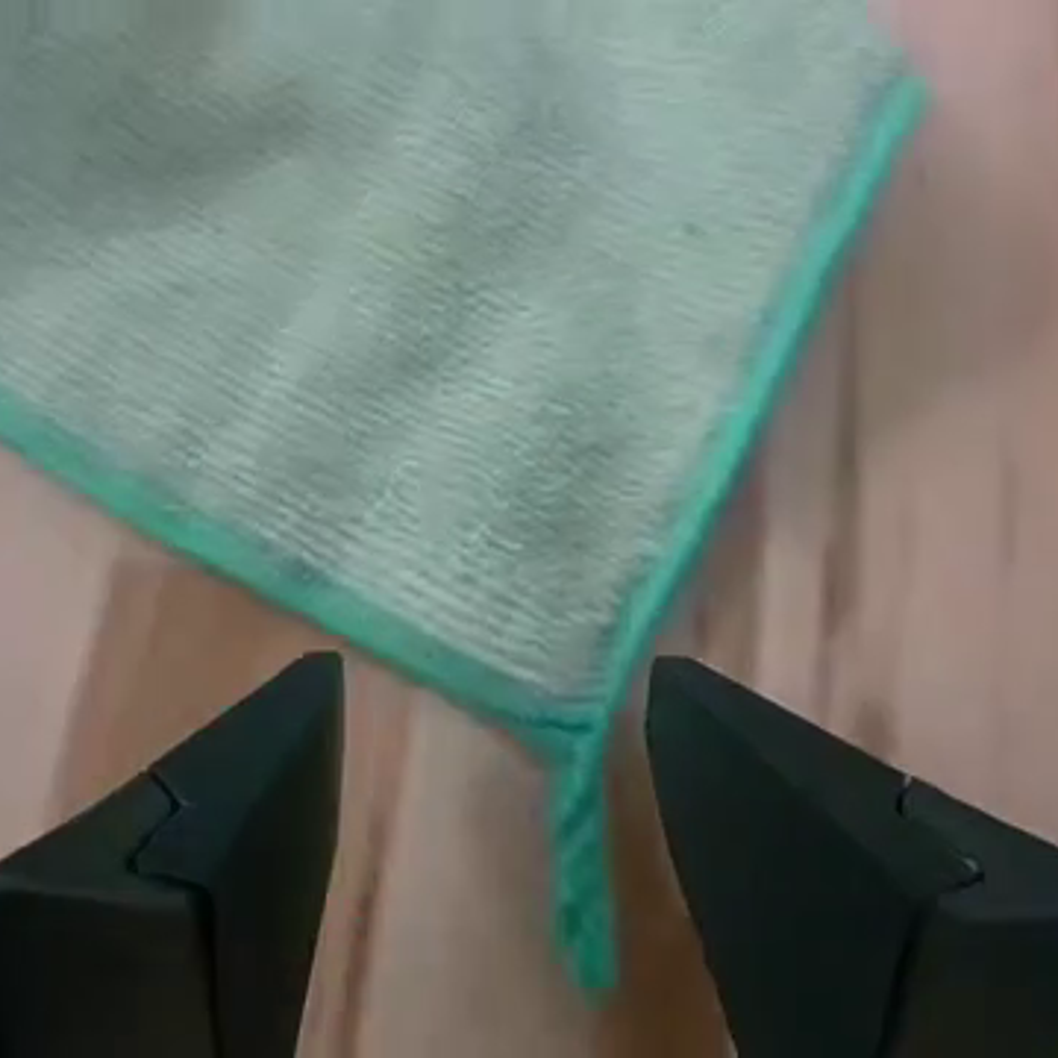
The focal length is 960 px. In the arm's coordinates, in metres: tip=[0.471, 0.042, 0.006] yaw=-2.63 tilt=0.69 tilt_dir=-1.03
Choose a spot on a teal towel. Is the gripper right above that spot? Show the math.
Teal towel: at (357, 265)
Where the gripper would land: (510, 719)
Offset right in the image ≈ -0.020 m
Offset up in the image ≈ 0.066 m
Image right, in the arm's axes = (cos(yaw), sin(yaw)) = (cos(-2.63), sin(-2.63)) = (-0.872, -0.490)
Image up, in the arm's axes = (-sin(yaw), cos(yaw)) = (0.490, -0.872)
Move = offset right × image right + offset up × image up = -0.020 × (-0.872, -0.490) + 0.066 × (0.490, -0.872) = (0.050, -0.048) m
New position = tip + move = (0.471, 0.042) + (0.050, -0.048) = (0.521, -0.006) m
Length of the move = √(0.050² + (-0.048)²) = 0.069 m
Lined up (within 0.02 m)? 0.069 ≥ 0.02, so no
